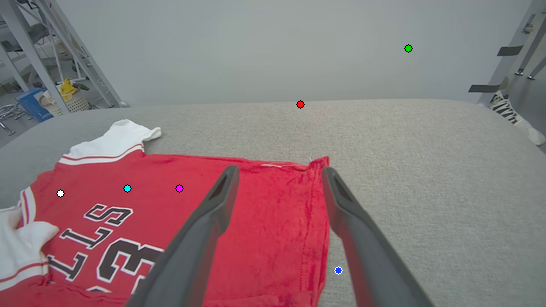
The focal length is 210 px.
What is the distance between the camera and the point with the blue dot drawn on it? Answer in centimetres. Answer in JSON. {"result_cm": 18.4}
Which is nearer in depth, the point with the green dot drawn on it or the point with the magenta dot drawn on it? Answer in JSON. {"result": "point with the magenta dot drawn on it"}
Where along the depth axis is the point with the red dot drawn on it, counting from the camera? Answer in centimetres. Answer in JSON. {"result_cm": 41.7}
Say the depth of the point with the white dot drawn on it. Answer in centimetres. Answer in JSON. {"result_cm": 29.6}
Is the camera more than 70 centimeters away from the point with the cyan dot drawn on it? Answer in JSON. {"result": false}
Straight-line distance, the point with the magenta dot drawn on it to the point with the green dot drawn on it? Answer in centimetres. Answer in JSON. {"result_cm": 56.8}
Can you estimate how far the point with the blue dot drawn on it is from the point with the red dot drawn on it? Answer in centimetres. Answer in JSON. {"result_cm": 30.8}
